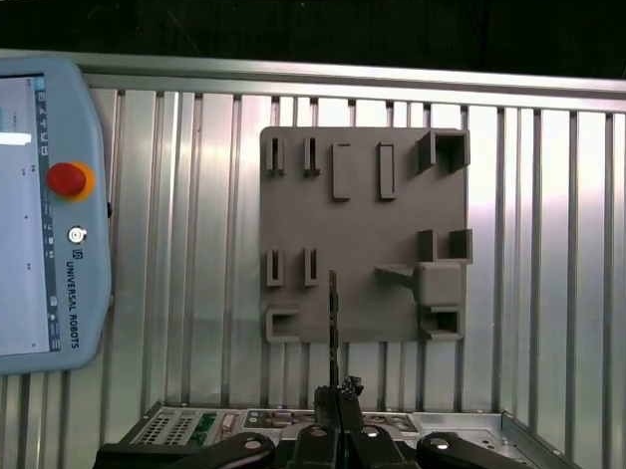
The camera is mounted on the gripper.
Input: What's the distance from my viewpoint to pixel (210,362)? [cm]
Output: 39
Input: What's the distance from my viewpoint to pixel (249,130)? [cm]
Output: 40
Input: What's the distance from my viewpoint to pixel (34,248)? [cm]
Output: 36
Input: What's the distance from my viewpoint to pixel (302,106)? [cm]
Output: 41
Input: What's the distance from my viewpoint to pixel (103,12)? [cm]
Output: 118
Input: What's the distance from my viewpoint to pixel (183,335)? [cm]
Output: 39
